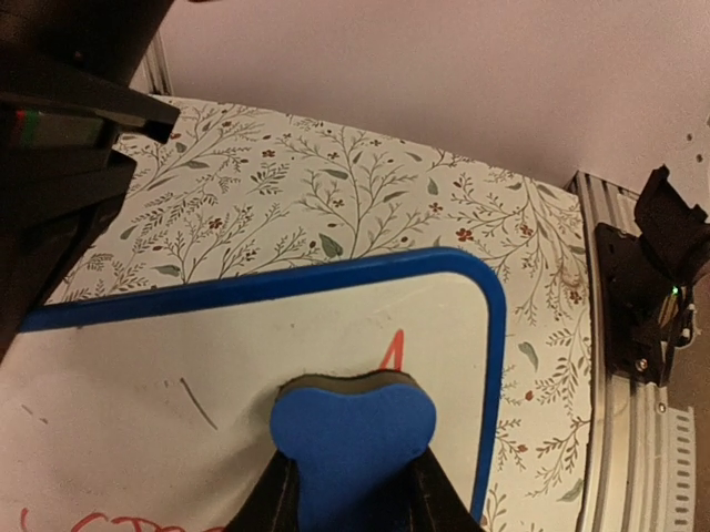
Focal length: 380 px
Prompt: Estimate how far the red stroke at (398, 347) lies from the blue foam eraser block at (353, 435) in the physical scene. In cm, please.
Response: 2.6

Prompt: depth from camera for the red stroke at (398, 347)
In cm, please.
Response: 9.5

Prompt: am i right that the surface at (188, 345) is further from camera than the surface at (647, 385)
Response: No.

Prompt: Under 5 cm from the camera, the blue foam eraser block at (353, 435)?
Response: No.

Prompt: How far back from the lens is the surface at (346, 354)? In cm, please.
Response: 9.3

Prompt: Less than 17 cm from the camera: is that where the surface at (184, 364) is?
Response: Yes.

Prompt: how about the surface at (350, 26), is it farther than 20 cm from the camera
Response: Yes.

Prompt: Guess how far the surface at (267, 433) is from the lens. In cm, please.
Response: 9.4

